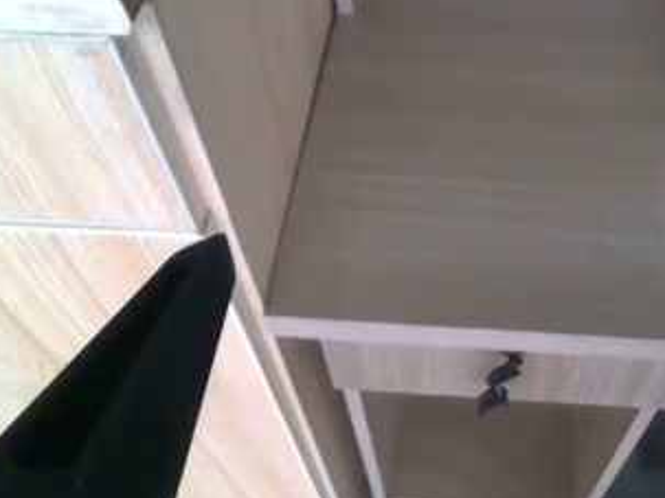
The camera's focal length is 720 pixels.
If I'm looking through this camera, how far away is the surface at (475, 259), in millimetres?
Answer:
525 mm.
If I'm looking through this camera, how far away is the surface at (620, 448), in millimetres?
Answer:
725 mm.
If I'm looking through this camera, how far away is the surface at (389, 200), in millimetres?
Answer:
565 mm.
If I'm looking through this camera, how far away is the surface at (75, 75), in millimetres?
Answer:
337 mm.
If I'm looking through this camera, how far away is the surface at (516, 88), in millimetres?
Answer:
626 mm.
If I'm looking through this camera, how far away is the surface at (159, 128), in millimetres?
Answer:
365 mm.
